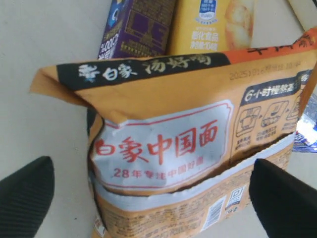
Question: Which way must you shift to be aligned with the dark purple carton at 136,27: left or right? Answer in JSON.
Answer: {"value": "left"}

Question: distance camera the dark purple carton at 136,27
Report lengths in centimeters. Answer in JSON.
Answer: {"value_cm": 14.0}

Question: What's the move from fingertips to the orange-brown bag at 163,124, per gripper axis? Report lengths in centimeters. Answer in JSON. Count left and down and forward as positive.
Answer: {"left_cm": -0.3, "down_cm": -3.2, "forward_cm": -1.2}

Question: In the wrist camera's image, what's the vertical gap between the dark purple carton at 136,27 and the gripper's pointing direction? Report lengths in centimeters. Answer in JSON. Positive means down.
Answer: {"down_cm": -6.6}

